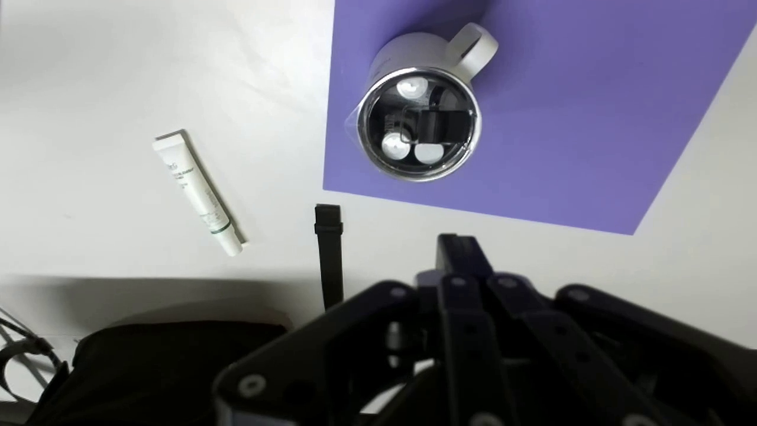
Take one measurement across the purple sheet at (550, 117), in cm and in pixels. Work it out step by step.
Physical size ≈ 33.0 cm
Edges: (328, 117), (701, 117)
Size in pixels = 701 - 328 = 373 px
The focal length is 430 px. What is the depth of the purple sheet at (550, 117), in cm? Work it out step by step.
Distance = focal length · physical size / size in pixels = 430 · 33.0 / 373 = 38.0 cm
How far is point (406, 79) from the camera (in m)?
0.283
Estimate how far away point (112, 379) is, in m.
0.492
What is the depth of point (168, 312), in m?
0.573
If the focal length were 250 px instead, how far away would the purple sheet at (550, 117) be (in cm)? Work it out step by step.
Distance = focal length · physical size / size in pixels = 250 · 33.0 / 373 = 22.1 cm
